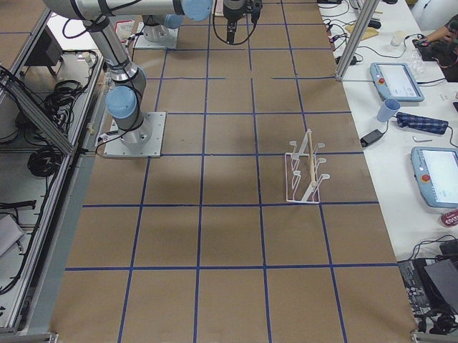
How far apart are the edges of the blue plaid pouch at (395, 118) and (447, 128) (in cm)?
24.1
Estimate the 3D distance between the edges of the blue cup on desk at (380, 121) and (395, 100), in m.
0.121
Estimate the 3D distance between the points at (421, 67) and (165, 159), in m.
1.571
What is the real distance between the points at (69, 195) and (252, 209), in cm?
157.3
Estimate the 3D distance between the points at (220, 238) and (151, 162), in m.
0.456
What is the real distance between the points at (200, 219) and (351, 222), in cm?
58.5
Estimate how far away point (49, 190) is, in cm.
181.0
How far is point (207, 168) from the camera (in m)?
1.147
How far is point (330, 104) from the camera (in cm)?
131.4
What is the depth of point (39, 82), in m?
2.318
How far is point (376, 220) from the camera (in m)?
1.025
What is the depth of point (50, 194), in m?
1.793
